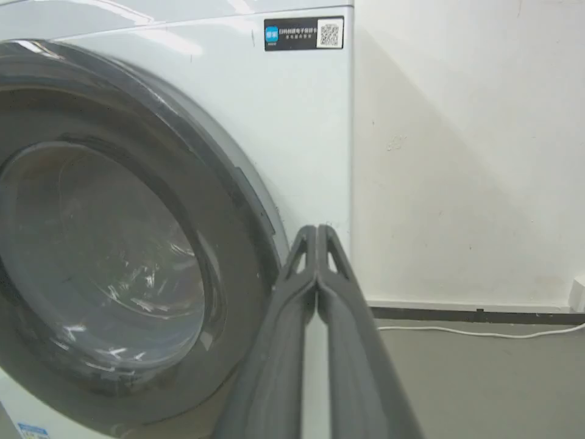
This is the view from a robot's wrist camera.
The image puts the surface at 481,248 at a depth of 81 centimeters.
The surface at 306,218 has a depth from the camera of 29 centimeters.
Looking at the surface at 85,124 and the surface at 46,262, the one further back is the surface at 46,262.
